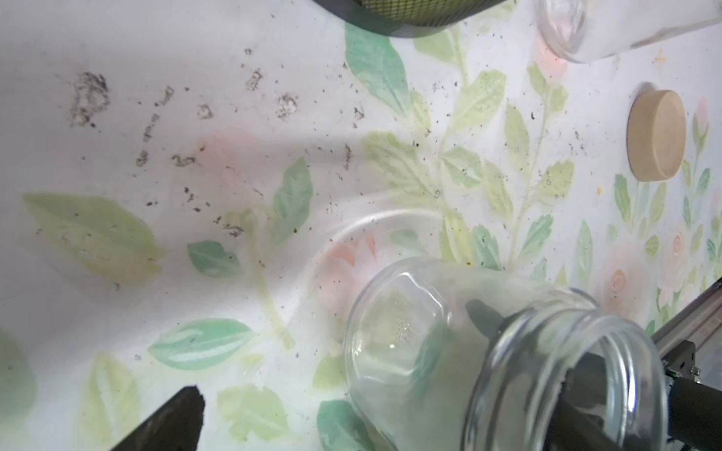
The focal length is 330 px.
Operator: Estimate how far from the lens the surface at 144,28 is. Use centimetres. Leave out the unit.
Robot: 12.1
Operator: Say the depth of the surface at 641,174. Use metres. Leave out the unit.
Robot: 0.320
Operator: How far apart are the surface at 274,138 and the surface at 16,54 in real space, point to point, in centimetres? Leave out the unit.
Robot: 8.2
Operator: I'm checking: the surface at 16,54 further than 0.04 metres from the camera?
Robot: yes
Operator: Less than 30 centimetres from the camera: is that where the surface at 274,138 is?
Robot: yes
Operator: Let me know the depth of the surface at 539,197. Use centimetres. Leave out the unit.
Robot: 24.6
